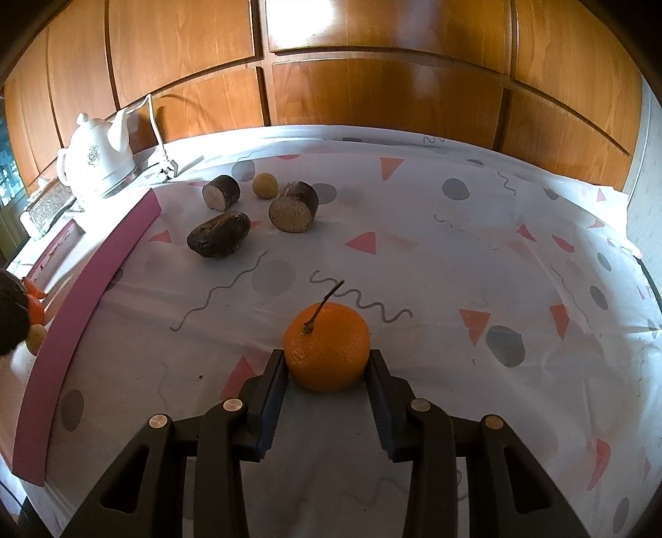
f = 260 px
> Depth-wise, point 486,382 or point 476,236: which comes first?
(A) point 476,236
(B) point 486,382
(B)
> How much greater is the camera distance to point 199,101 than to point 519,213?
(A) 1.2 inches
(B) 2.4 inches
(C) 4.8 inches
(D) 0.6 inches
(C)
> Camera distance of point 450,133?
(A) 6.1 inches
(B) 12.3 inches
(B)
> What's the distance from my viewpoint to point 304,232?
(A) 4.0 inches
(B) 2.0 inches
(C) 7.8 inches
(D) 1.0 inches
(C)
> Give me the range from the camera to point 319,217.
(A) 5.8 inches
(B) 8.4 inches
(B)
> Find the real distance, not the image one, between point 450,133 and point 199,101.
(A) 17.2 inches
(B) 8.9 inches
(A)
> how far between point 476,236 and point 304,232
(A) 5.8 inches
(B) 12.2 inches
(A)
